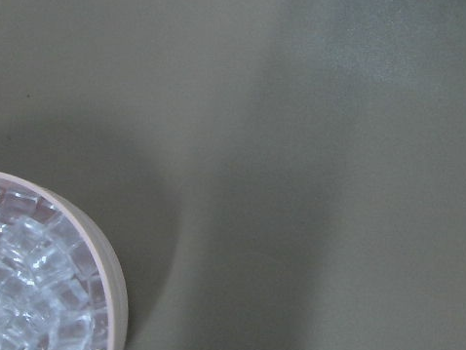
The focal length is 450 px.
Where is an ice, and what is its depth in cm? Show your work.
Location: (68, 337)
Endpoints: (49, 335), (90, 335)
Size in pixels = 90 - 49 = 41 px
Real size ~ 2.8 cm
Depth = focal length * real size / size in pixels = 450 * 2.8 / 41 = 30.7 cm
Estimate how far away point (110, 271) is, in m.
0.284
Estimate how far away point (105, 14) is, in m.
0.399
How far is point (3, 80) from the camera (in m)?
0.398
